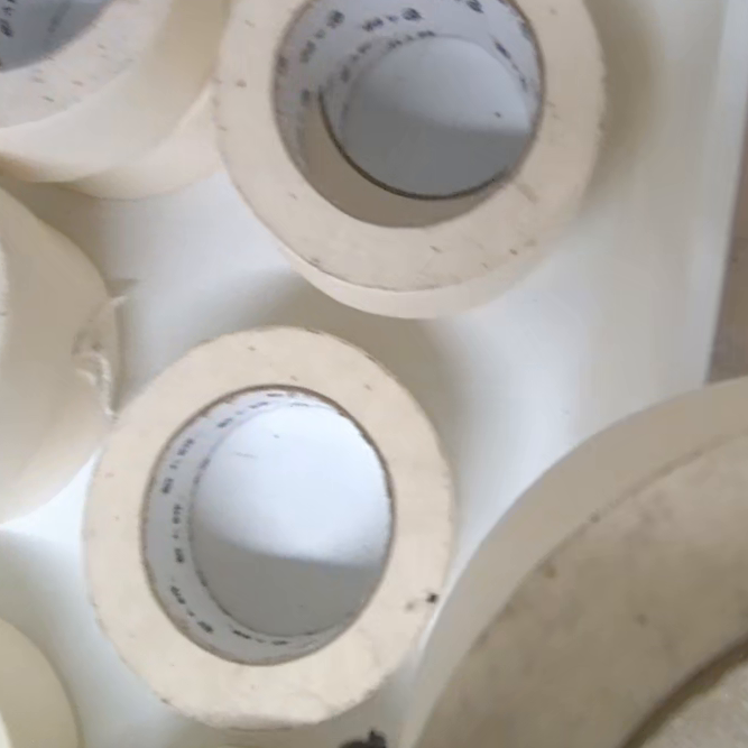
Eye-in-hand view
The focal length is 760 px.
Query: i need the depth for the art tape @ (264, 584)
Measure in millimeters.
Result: 270
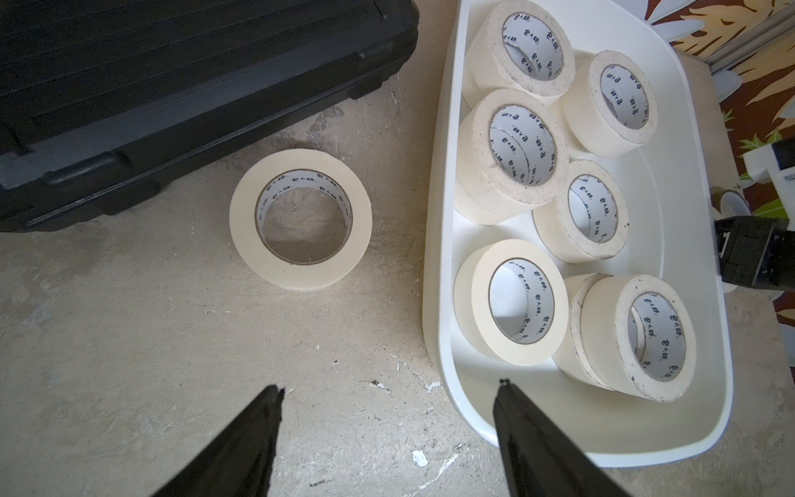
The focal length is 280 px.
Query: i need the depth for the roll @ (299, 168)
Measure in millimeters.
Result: 245
